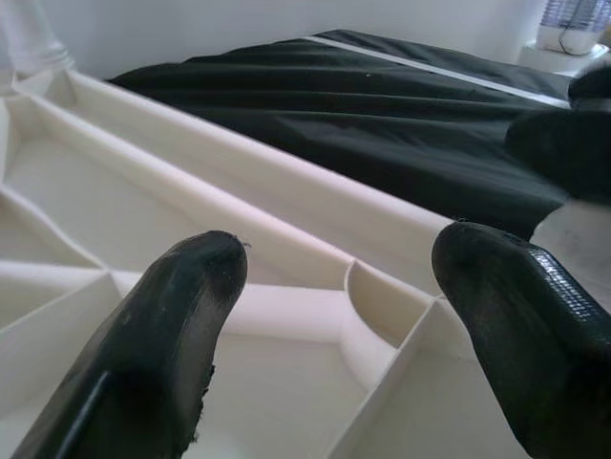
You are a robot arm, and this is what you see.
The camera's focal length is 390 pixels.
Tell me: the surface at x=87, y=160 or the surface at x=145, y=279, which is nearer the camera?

The surface at x=145, y=279 sits closer.

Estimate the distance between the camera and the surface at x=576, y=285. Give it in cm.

7 cm from the camera.

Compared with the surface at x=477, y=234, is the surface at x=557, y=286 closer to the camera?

yes

